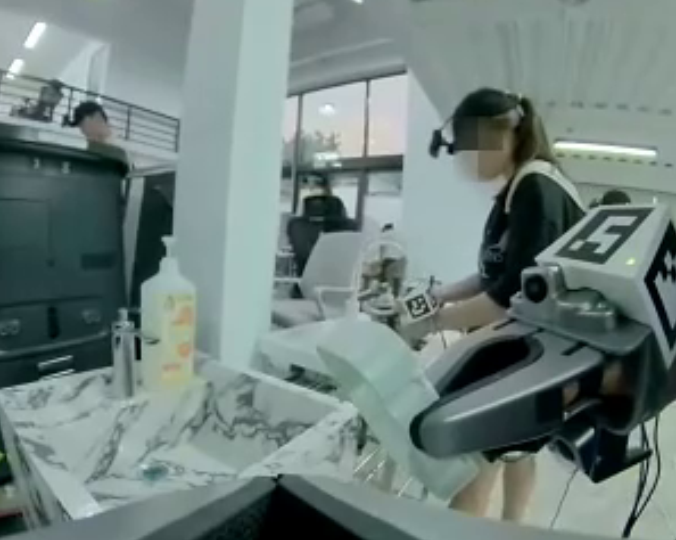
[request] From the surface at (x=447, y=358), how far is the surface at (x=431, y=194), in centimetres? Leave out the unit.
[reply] 556.2
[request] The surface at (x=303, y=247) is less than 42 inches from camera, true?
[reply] Nope
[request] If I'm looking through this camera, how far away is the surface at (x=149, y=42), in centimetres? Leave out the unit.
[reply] 407.7
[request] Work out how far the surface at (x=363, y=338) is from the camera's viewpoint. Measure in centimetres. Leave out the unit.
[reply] 18.4
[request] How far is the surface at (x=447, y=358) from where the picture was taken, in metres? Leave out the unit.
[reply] 0.218
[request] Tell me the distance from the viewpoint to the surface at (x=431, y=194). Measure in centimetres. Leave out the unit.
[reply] 545.3
